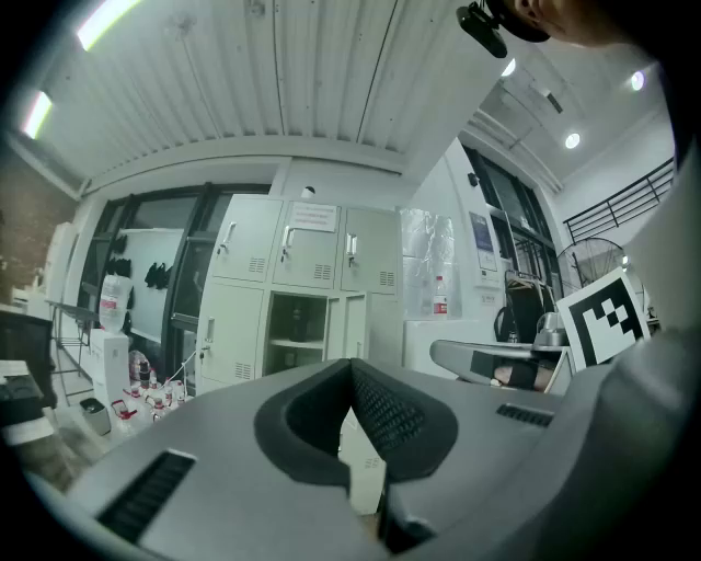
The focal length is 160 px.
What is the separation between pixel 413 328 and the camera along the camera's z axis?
2.304 ft

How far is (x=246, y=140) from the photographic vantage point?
4.252 ft

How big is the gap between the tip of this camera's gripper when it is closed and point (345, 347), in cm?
47.8

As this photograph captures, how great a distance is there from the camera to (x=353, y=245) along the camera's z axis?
79.1 centimetres

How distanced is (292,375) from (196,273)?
76.28 inches

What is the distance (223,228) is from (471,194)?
8.555 ft

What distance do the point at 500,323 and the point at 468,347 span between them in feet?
6.844

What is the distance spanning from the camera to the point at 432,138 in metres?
1.108

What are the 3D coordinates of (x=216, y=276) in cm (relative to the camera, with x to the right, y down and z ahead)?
(-62.6, -1.1, 65.2)

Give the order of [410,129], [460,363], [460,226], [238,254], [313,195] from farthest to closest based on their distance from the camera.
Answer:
1. [460,226]
2. [410,129]
3. [313,195]
4. [238,254]
5. [460,363]

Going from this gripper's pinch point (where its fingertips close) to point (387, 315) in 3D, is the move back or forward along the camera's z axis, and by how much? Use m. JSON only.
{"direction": "forward", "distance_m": 0.630}

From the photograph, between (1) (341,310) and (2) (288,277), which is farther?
(2) (288,277)

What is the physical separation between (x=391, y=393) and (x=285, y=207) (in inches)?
35.44

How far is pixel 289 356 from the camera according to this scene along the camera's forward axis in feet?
2.498

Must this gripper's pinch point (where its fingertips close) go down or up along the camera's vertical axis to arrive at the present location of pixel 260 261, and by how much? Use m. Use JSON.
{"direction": "up", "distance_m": 0.134}

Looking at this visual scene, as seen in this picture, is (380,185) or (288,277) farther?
(380,185)

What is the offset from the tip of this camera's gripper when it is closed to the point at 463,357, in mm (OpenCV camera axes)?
(83, 10, 1)

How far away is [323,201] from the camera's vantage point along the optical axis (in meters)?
0.822

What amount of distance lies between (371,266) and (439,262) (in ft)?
1.588

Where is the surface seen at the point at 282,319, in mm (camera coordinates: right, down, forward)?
(-334, 199, 765)

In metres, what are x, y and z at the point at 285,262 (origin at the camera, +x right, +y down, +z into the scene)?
(-0.295, -0.075, 0.721)

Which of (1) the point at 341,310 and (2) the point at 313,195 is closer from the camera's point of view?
(1) the point at 341,310

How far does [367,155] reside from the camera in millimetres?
1458

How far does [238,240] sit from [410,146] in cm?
179.6

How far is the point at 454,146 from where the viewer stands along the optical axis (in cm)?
201.9

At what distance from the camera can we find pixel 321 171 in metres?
1.456

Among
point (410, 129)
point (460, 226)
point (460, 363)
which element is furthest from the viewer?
point (460, 226)
